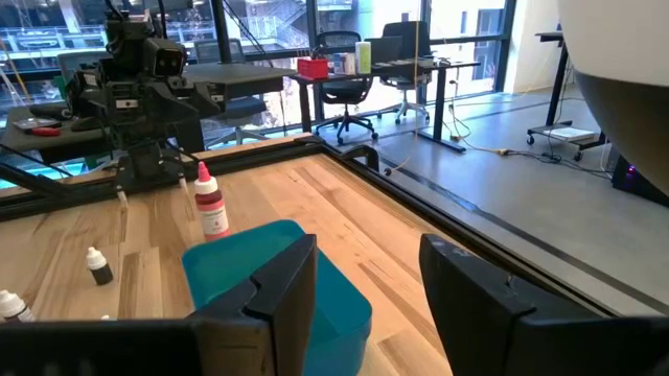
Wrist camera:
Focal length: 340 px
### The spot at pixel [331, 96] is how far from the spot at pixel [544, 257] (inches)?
92.4 inches

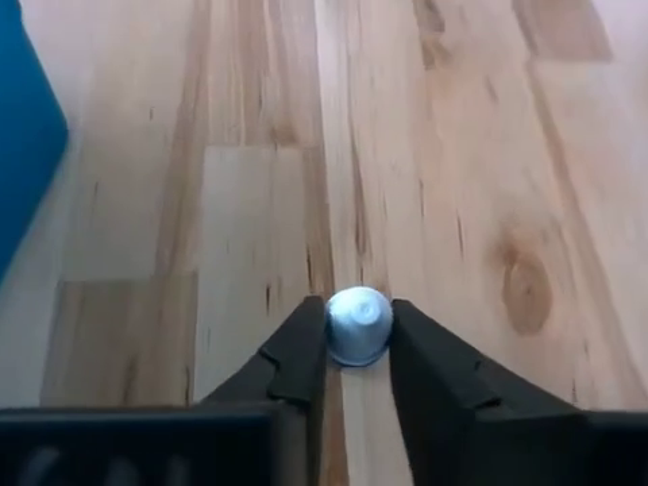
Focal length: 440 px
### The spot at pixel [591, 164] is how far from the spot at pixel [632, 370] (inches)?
3.1 inches

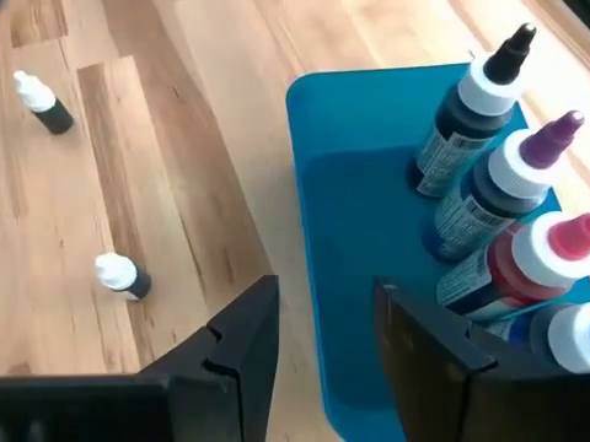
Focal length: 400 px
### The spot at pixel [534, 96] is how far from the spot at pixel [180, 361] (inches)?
13.2 inches

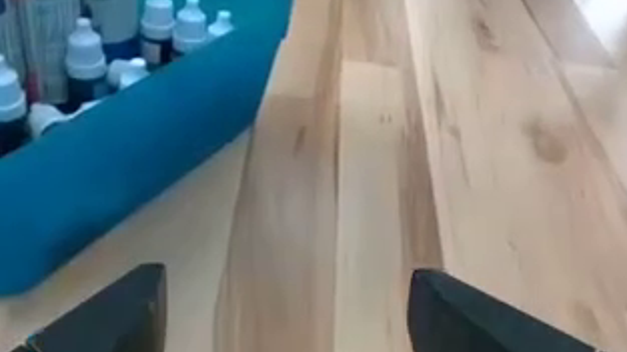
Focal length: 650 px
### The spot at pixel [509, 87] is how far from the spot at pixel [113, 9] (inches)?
9.0 inches

